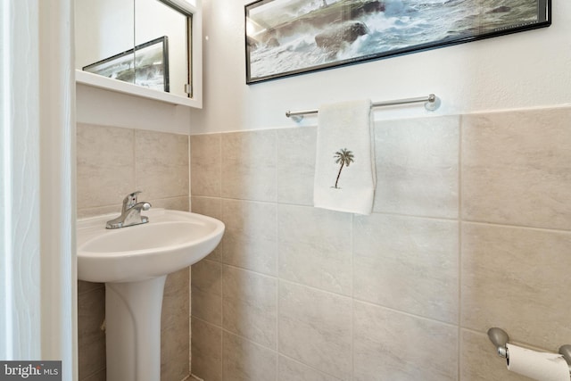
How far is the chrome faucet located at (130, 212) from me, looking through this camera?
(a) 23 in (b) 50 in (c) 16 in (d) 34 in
b
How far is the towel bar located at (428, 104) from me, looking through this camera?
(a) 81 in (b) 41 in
b
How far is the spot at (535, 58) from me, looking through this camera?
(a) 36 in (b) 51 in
a
